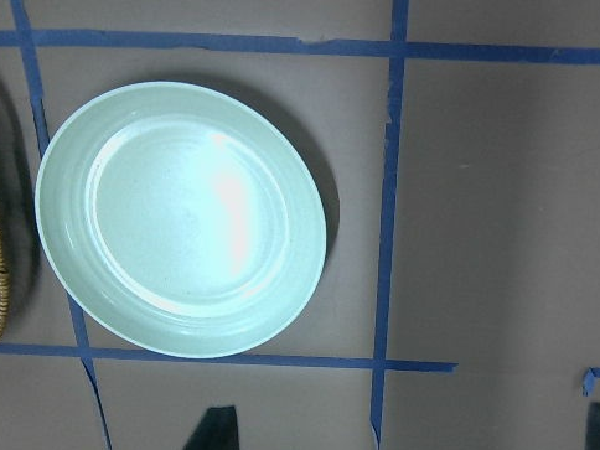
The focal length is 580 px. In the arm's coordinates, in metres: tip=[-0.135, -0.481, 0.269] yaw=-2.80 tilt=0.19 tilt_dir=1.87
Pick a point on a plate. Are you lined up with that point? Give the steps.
Plate: pixel (179, 208)
Going straight down, the gripper lands at: (396, 185)
Error right in the image ≈ -0.151 m
Error up in the image ≈ -0.012 m
Image right, in the arm's axes = (cos(yaw), sin(yaw)) = (cos(-2.80), sin(-2.80)) = (-0.942, -0.335)
Image up, in the arm's axes = (-sin(yaw), cos(yaw)) = (0.335, -0.942)
Move = error right × image right + error up × image up = -0.151 × (-0.942, -0.335) + (-0.012) × (0.335, -0.942) = (0.138, 0.062) m
Target = tip + move = (-0.135, -0.481) + (0.138, 0.062) = (0.003, -0.419) m
Distance to move = √(0.138² + 0.062²) = 0.151 m
Lined up (within 0.02 m)? 0.151 ≥ 0.02, so no
